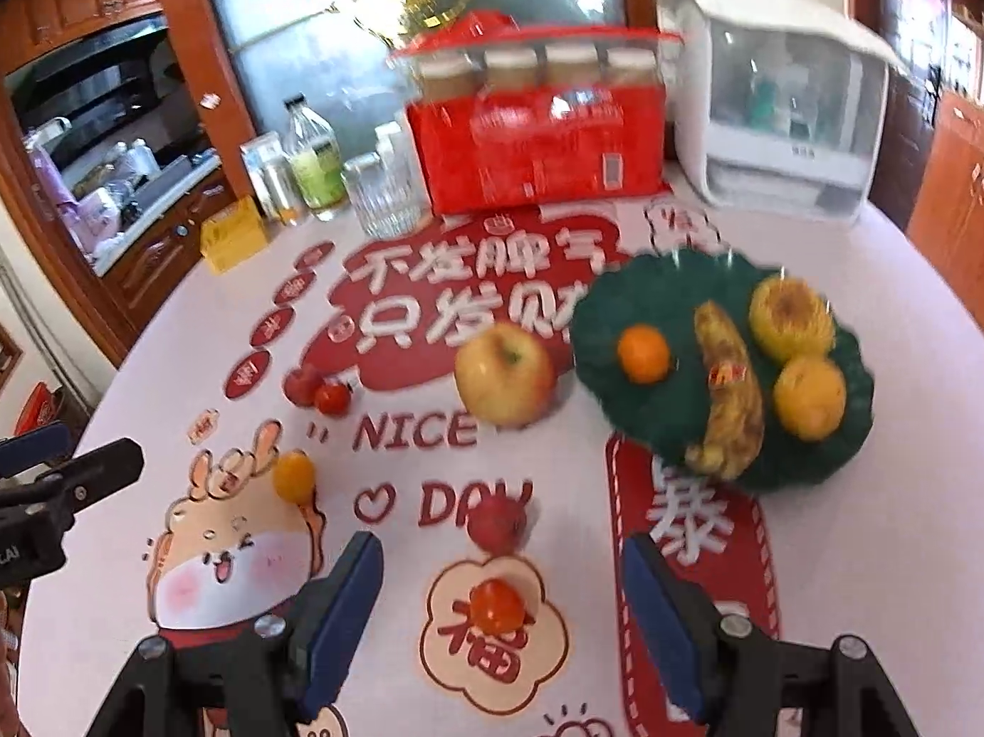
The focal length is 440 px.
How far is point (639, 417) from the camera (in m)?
0.26
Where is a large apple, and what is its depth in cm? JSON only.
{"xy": [505, 373], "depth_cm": 25.4}
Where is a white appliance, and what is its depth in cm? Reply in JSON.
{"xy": [739, 122], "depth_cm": 33.6}
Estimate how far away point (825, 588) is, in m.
0.19
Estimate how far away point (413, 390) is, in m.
0.33
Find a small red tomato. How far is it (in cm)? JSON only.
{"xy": [498, 610], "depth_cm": 20.4}
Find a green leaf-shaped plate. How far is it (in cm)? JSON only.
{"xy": [660, 292], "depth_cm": 33.5}
